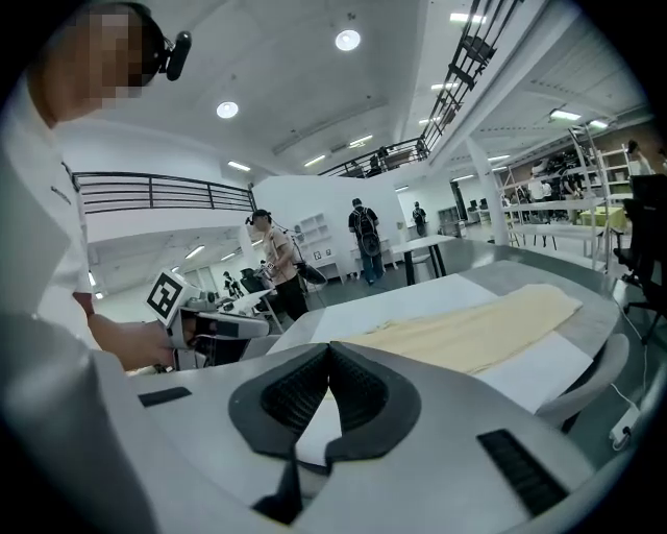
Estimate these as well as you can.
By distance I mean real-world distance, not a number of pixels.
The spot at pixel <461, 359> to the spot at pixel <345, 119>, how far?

Approx. 802.5 centimeters.

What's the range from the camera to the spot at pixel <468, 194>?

Approx. 584.0 centimeters.

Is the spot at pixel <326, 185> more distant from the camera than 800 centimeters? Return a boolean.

False

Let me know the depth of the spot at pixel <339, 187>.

Approx. 387.4 centimeters.

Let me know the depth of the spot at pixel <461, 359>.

Approx. 26.4 centimeters.

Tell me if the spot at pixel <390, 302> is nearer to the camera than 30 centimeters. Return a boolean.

False

